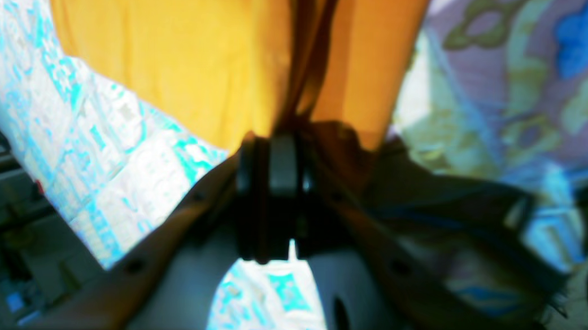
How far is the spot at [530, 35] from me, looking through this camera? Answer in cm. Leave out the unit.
7.9
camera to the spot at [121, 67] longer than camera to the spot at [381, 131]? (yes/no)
Yes.
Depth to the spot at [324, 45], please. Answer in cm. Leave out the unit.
10.4
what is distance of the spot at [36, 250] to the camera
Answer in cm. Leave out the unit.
213.7
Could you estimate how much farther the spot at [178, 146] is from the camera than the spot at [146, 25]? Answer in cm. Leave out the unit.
3.5
